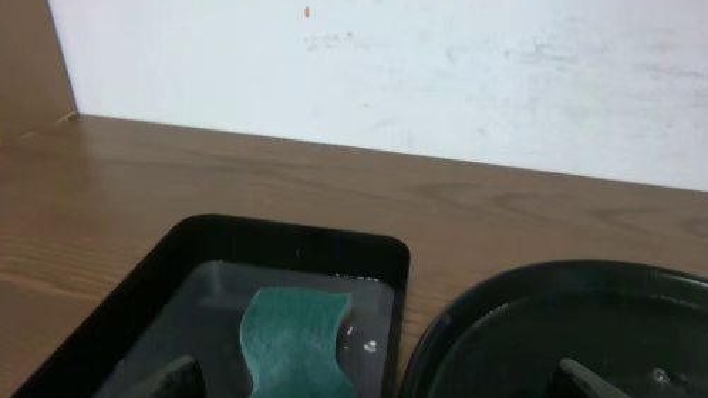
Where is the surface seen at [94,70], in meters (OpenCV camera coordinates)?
(-0.358, -0.178, 0.661)

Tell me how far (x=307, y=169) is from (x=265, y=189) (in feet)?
0.23

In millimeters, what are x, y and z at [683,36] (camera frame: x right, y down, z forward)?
(365, -181, 498)

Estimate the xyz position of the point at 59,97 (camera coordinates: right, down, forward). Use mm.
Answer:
(-410, -141, 665)

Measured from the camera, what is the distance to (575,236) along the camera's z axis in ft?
1.50

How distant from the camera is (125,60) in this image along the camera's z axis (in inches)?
25.37

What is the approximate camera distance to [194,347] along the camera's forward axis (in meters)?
0.32

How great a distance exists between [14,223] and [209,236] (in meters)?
0.21

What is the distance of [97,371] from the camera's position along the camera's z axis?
0.28m

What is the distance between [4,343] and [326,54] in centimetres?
43.6

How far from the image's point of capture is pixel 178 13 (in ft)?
1.96

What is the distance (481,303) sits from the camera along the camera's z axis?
0.35 metres

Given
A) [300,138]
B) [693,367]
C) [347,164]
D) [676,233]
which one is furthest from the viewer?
[300,138]

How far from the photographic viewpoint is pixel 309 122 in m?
0.64

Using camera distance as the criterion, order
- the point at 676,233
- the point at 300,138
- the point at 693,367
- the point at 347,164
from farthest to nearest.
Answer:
the point at 300,138
the point at 347,164
the point at 676,233
the point at 693,367

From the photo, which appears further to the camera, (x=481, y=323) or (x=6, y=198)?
(x=6, y=198)

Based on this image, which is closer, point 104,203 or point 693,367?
point 693,367

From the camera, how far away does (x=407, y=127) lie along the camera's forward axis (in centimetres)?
61.1

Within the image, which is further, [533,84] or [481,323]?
[533,84]

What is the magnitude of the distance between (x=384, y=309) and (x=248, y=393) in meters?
0.12

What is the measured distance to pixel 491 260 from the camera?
1.363 feet

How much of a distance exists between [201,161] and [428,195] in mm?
281

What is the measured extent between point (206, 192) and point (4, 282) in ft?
0.64
